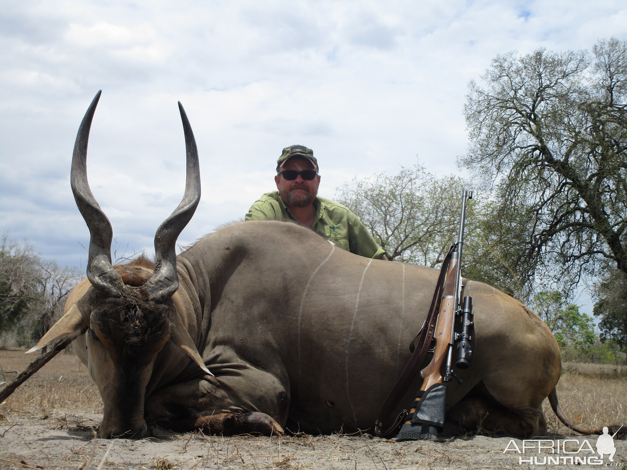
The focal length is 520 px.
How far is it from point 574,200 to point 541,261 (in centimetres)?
217

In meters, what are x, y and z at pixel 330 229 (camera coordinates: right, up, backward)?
(0.19, 0.06, -5.73)

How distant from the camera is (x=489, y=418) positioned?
3.52m

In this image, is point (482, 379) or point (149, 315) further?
point (482, 379)

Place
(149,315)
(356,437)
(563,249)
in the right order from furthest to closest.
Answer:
(563,249), (356,437), (149,315)

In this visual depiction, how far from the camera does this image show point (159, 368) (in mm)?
3162

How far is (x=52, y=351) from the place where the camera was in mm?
3027

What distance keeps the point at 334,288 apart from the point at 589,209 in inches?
566

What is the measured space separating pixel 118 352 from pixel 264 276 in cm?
126

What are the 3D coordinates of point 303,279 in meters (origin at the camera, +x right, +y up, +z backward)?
(-0.07, -0.33, -3.81)

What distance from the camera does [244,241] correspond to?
393cm

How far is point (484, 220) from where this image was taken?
17375 millimetres

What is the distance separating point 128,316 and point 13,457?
805 mm

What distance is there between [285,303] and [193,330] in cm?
67

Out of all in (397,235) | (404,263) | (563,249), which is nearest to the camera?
(404,263)

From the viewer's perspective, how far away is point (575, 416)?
4.60 meters

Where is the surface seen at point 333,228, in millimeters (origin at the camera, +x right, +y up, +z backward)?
(222, 76, -5727)

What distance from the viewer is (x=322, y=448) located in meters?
2.87

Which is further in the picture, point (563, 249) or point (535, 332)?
point (563, 249)

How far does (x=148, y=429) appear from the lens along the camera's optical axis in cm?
306

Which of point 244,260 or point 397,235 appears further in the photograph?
point 397,235

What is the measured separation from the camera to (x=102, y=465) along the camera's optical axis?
2.11 metres

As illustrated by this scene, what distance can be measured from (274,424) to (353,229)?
9.70 feet
